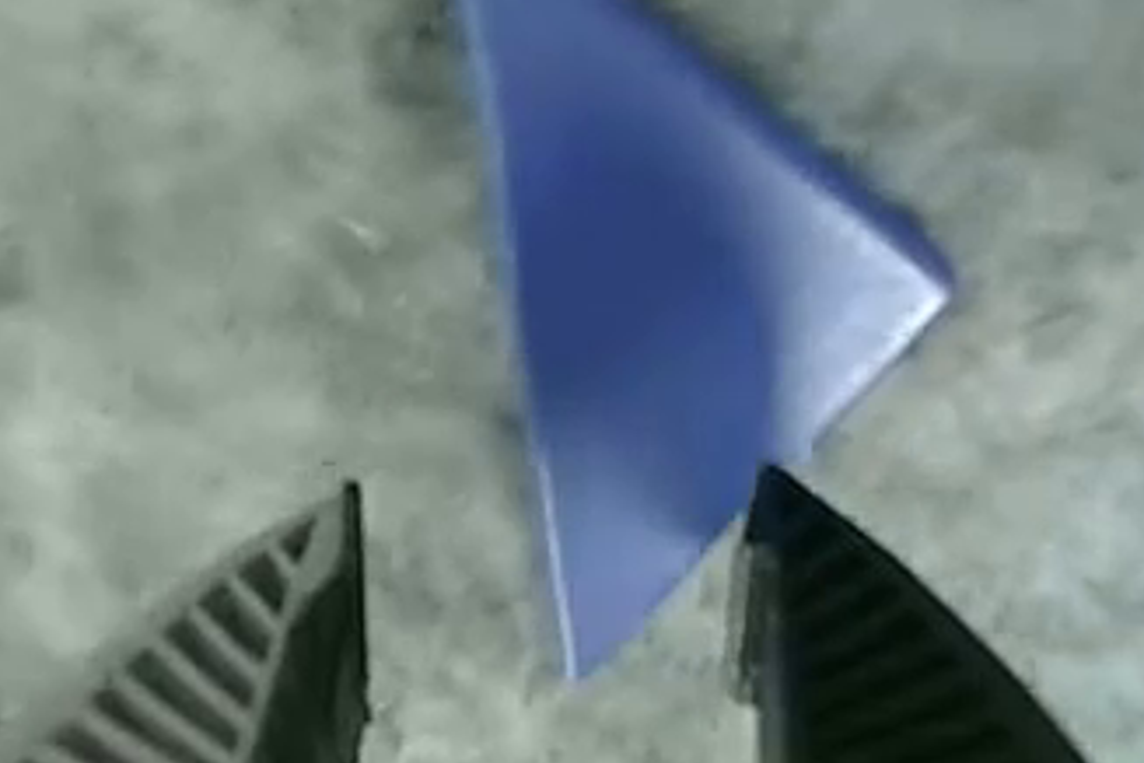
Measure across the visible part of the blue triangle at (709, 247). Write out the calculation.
Actual size ≈ 3.0 cm
Edges: (507, 281), (907, 215)
Apparent size = √((907 - 507)² + (281 - 215)²) = 405 px
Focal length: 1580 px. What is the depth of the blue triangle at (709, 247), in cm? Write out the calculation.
Distance = focal length · actual size / apparent size = 1580 · 3.0 / 405 = 11.7 cm
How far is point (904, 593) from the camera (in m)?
0.109
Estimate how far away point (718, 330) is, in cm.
12.0
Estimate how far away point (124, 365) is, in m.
0.132
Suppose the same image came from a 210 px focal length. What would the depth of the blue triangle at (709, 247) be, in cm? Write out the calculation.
Distance = focal length · actual size / apparent size = 210 · 3.0 / 405 = 1.6 cm
